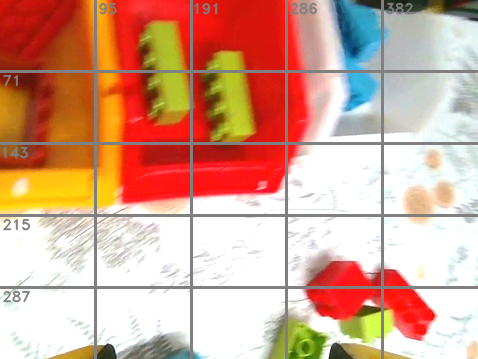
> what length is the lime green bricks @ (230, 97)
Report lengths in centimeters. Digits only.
6.8
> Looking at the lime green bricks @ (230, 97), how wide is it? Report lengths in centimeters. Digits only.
3.2
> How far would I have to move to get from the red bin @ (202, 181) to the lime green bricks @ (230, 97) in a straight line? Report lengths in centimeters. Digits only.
6.9
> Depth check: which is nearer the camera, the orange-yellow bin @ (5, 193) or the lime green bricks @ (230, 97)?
orange-yellow bin
